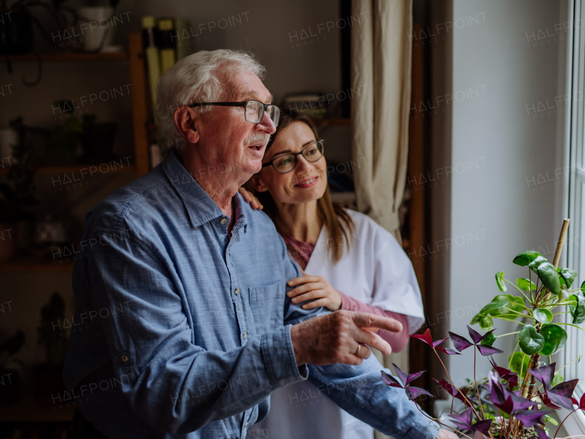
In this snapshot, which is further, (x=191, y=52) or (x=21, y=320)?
(x=21, y=320)

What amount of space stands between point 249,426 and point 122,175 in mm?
1456

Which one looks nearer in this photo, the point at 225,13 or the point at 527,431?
the point at 527,431

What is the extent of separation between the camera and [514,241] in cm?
175

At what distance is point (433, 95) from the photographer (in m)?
1.98

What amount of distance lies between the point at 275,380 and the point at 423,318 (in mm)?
905

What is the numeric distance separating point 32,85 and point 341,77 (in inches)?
59.0

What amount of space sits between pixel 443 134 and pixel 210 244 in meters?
1.06

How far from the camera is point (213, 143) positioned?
4.06 ft

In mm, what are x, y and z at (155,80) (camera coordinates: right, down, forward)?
(-569, -580, 2080)

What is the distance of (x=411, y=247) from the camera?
2.07 metres

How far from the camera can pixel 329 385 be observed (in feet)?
4.53

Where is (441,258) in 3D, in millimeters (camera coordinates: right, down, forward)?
(569, 148, 1931)

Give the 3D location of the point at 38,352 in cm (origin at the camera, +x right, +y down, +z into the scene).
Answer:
(-135, 70, 264)

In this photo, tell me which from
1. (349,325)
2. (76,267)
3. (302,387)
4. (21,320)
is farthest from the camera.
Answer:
(21,320)

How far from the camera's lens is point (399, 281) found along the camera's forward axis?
1.77 metres

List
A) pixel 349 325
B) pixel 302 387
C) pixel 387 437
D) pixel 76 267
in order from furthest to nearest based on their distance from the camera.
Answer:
pixel 387 437
pixel 302 387
pixel 76 267
pixel 349 325

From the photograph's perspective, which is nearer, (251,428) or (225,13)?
(251,428)

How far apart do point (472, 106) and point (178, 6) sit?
1410 mm

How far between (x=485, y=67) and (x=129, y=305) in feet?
4.49

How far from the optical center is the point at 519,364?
49.6 inches

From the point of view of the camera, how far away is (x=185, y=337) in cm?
103

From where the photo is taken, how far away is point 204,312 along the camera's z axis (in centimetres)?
115
